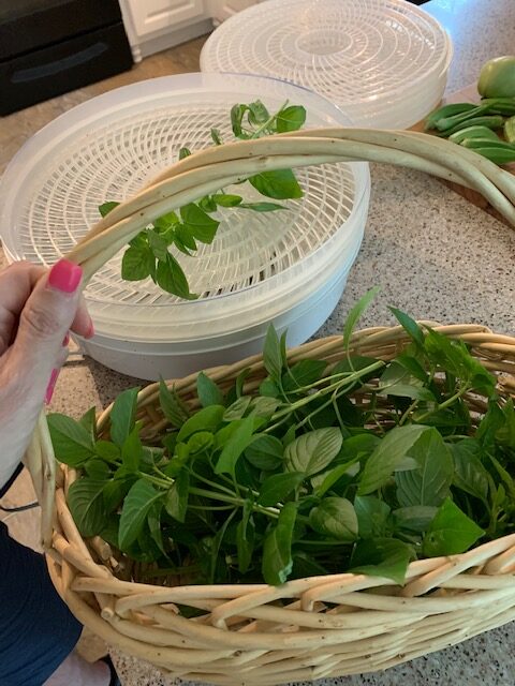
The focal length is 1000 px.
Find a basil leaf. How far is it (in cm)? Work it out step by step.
Location: (279, 547)
Endpoints: (271, 584), (289, 503)
Span in the image = √((289 − 271)² + (584 − 503)²) = 83 px
Real span ≈ 5.5 cm
Distance = focal length × real span ÷ span in the image = 1000 × 5.5 ÷ 83 = 66.3 cm
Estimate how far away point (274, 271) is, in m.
0.934
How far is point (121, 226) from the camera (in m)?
0.667
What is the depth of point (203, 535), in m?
0.772
